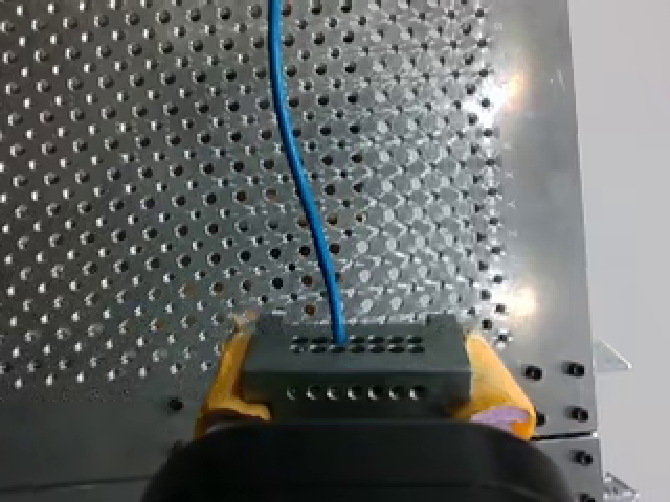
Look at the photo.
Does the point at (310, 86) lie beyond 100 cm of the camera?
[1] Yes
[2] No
[2]

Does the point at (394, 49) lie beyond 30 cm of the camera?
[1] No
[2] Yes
[2]

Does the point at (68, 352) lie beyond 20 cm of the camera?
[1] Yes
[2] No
[1]

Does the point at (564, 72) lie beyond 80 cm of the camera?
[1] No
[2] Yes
[1]

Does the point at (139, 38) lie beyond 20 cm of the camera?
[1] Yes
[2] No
[1]

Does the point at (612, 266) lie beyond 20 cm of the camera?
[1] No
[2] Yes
[2]

